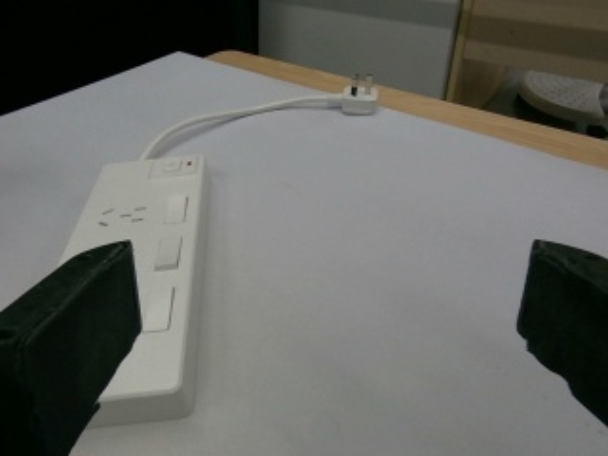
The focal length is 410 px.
point (384, 259) depth estimate (meters): 0.276
range offset point (363, 344) behind point (512, 417) (meters): 0.033
point (37, 352) depth value (meters): 0.059
range point (365, 33) to point (363, 344) (meters): 1.463
point (365, 33) compared to point (588, 33), nearer: point (588, 33)
estimated depth of point (361, 63) (meters): 1.541
